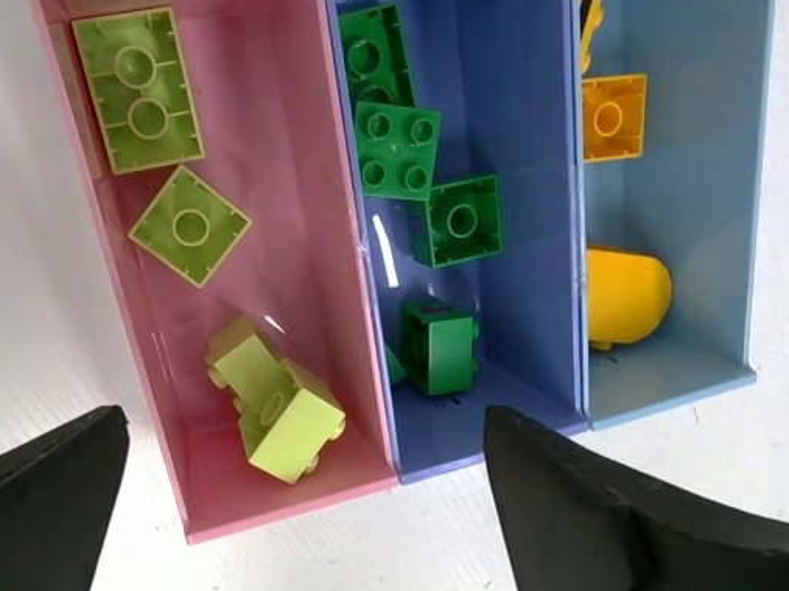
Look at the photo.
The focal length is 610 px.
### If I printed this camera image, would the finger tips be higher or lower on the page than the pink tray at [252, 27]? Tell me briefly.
In the camera image, the finger tips appear lower than the pink tray at [252, 27].

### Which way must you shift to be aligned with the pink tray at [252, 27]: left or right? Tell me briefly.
From what I can see, left.

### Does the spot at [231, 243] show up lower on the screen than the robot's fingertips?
Nope.

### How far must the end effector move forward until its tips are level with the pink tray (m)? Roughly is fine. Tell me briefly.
Something like 0.15m.

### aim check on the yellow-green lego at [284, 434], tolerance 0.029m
Nope.

